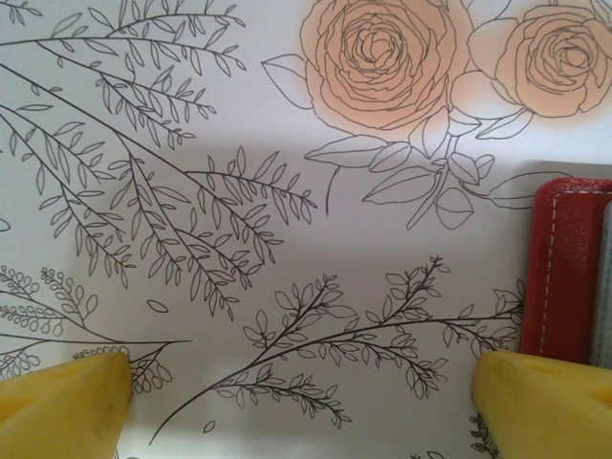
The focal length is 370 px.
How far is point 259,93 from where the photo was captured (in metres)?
0.090

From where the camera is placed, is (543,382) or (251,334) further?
(251,334)

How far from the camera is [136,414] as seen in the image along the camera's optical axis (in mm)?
96

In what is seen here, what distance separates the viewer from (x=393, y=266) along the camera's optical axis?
91mm

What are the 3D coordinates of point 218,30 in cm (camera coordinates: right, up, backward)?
(-2.2, 4.9, -9.0)

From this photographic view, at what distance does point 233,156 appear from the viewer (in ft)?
0.300

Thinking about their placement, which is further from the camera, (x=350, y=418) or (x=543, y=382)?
(x=350, y=418)

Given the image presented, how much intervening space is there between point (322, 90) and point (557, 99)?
56 mm

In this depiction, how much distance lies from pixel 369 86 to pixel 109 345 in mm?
93

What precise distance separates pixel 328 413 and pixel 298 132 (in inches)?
2.78

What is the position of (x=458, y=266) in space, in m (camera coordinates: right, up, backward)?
(0.036, -0.009, -0.090)

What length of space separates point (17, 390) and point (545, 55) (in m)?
0.134

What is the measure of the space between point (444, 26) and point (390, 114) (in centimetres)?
2.4

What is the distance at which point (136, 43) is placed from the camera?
9.1cm

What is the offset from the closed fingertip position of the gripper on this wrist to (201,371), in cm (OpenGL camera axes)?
(-2.9, -0.2, -0.1)

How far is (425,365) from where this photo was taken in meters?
0.092

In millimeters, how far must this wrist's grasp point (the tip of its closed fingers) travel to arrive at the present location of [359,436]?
21

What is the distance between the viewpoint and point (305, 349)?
0.306 feet

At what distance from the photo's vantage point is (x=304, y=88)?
3.53 inches

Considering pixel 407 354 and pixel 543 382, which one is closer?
pixel 543 382

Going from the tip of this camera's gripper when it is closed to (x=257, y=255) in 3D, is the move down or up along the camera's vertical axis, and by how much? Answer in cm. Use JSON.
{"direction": "up", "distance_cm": 2.8}

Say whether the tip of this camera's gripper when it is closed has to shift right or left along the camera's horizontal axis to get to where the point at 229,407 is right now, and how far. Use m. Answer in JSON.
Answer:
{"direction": "left", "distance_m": 0.022}

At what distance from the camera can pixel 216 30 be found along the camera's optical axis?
0.090 metres

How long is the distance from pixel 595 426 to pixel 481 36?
82 mm

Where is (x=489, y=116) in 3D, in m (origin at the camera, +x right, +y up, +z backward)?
(0.043, 0.027, -0.088)
